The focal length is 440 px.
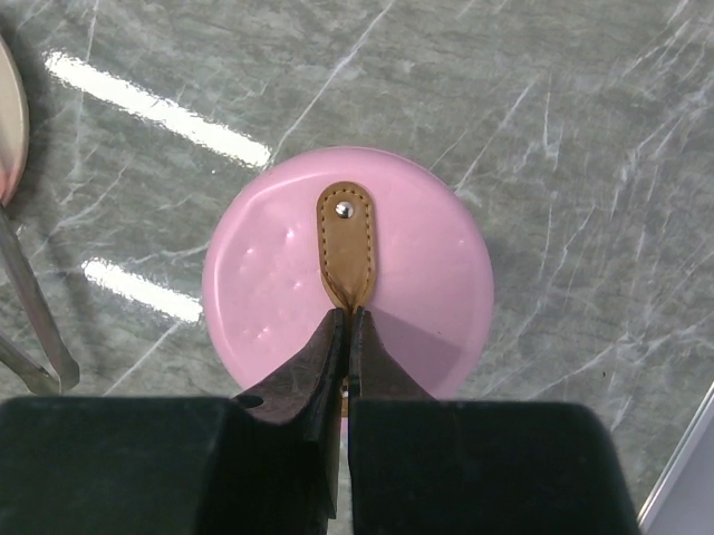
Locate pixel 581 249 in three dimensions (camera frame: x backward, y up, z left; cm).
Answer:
(-32.8, 1.2, -16.2)

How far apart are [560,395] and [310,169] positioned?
11.53 inches

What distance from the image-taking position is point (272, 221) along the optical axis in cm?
15.0

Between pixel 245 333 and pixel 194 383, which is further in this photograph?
pixel 194 383

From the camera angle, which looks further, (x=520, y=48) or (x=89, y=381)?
(x=89, y=381)

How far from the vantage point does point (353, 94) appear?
0.305 m

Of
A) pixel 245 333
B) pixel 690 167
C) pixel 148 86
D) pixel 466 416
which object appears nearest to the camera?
pixel 466 416

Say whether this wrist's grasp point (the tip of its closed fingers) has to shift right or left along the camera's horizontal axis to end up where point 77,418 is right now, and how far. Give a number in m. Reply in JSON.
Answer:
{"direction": "left", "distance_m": 0.017}

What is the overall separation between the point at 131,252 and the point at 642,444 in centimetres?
42.4

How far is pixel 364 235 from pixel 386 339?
3.8 centimetres

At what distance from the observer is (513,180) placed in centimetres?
31.8

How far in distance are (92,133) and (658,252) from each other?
42.1 cm

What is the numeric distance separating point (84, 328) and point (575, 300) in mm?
367

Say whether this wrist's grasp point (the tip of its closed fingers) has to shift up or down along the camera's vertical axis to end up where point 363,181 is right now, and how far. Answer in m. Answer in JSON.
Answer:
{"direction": "up", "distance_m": 0.047}

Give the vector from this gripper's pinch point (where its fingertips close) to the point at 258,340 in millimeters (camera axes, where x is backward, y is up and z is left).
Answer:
(-6, -8, 32)

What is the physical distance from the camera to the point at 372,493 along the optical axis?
0.030 m

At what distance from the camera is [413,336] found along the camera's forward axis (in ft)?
0.509

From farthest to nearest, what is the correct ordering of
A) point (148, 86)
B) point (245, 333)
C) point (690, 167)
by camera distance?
point (690, 167) > point (148, 86) > point (245, 333)

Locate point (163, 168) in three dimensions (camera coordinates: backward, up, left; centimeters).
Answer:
(-30.6, 6.8, 14.2)

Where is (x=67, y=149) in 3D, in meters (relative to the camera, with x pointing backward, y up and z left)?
(-0.301, 0.080, 0.207)

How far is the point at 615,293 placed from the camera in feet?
1.095

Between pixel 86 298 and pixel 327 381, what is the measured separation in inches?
11.81

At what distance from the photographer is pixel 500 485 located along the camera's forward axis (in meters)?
0.030

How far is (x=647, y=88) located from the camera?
12.31 inches

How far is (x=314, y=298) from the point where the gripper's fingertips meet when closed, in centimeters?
1.5

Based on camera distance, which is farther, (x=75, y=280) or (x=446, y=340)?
(x=75, y=280)

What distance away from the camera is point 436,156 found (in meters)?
0.313
